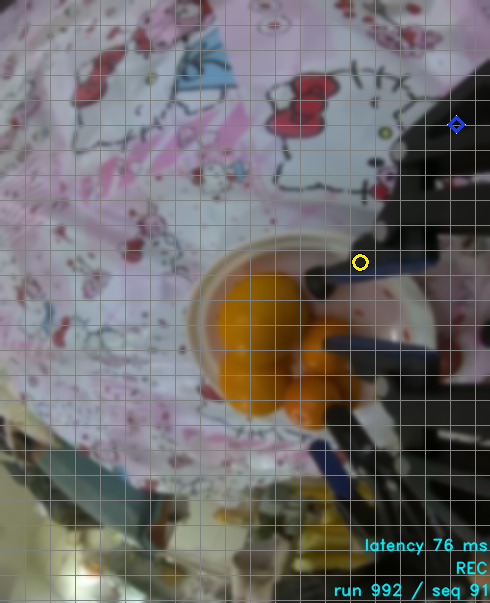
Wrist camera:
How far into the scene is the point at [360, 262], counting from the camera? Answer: Roughly 8.6 centimetres
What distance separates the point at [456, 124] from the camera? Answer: Roughly 3.9 centimetres
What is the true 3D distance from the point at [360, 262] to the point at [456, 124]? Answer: Roughly 5.8 centimetres
